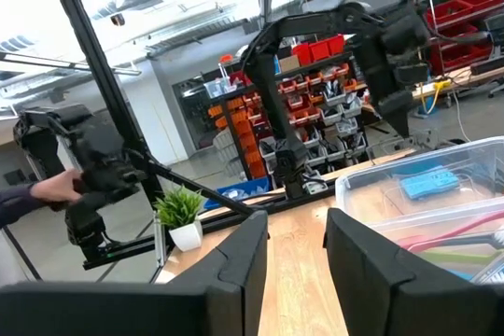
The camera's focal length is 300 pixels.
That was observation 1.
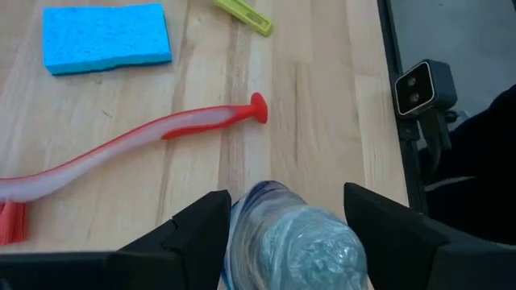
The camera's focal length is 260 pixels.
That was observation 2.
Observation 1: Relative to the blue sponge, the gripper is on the left.
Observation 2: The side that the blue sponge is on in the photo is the left.
